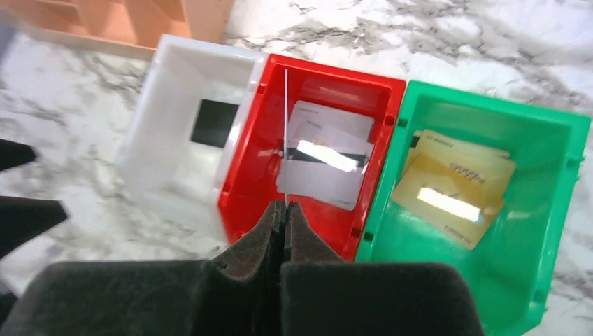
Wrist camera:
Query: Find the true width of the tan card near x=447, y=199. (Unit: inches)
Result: Somewhere near 2.1 inches.
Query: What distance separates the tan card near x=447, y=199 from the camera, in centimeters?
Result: 27.8 centimeters from the camera.
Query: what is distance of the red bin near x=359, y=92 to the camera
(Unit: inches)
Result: Estimated at 10.4 inches.
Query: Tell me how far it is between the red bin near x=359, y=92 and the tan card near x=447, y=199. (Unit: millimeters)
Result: About 128 millimeters apart.
